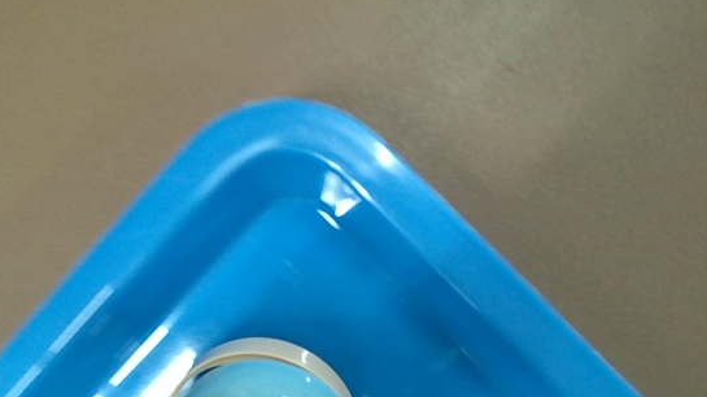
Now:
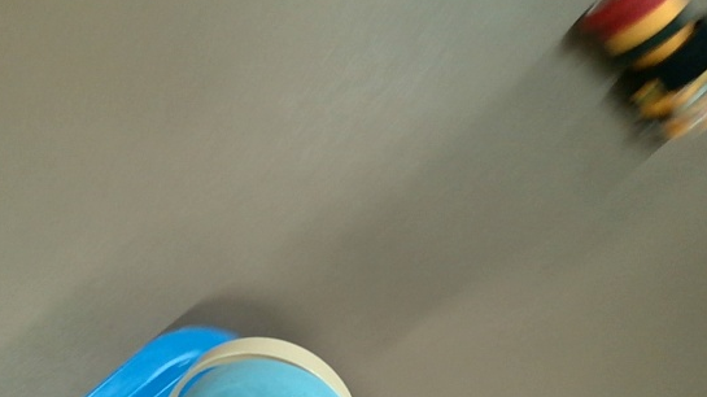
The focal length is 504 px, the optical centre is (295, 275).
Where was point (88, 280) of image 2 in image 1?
[123, 89]
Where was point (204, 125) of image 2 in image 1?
out of view
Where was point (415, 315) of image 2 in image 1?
[657, 81]
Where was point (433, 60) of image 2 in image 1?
out of view
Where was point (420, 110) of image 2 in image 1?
out of view
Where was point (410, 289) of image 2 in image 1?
[644, 35]
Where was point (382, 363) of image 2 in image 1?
[599, 174]
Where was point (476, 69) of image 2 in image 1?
out of view
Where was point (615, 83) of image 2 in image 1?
out of view
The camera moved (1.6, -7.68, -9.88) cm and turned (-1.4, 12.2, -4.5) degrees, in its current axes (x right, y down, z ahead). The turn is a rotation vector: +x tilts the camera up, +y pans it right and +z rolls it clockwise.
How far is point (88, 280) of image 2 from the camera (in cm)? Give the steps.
Same point in image 1: (123, 89)
Lens distortion: small
Without the rotation = (123, 89) rotated by (1.4, -12.2, 4.5) degrees = (7, 36)
Shift in y = 36 − 280 = -244 px
Pixels from centre = 36 − 275 = -239 px
Depth = (focal length × move down − pixels from centre × move ahead) / shift = (504 × (-7.68) − (-239) × (-9.88)) / (-244) = (-3870.72 − 2361.32) / (-244) = -6232.04 / (-244) = 25.5 cm
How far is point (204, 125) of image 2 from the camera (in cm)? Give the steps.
Same point in image 1: out of view, so can't triangulate
Estimated depth ≈ 25.0 cm
